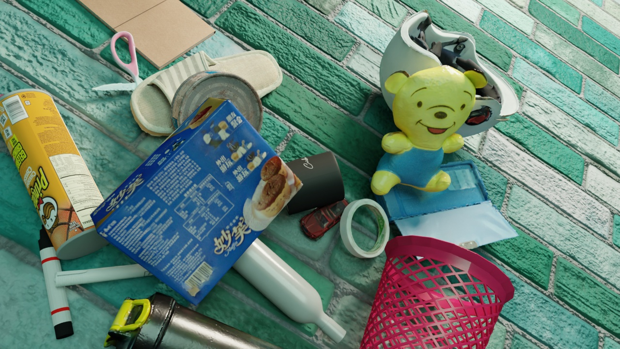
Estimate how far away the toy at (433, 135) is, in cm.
70.5
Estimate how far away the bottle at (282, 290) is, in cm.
61.3
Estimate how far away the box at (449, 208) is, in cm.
78.2
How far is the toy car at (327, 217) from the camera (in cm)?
70.2
